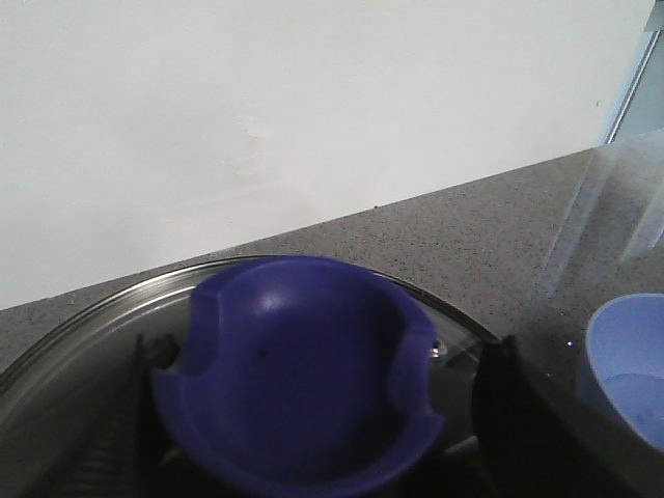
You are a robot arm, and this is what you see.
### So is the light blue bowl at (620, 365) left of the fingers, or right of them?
Right

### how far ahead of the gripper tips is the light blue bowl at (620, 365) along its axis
0.178 metres

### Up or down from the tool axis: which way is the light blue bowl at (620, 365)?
Down

